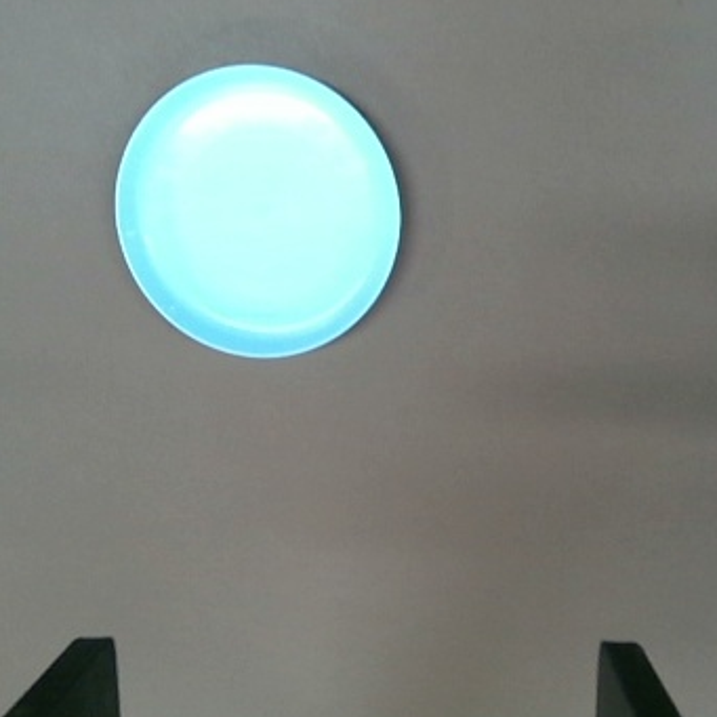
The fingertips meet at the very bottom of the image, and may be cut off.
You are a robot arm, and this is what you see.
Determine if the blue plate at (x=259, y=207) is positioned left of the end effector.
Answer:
Yes
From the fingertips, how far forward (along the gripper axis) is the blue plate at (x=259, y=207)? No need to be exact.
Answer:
380 mm
